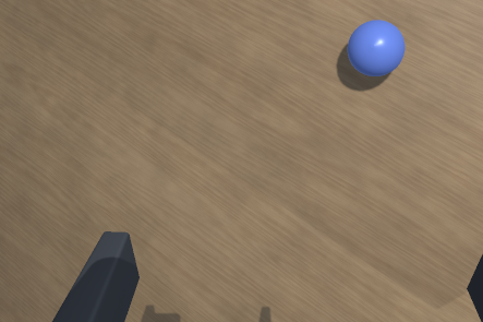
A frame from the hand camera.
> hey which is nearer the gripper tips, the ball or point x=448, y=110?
the ball
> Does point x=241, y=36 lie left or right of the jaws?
left
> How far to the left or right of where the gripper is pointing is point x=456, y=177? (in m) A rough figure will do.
right: 0.18 metres
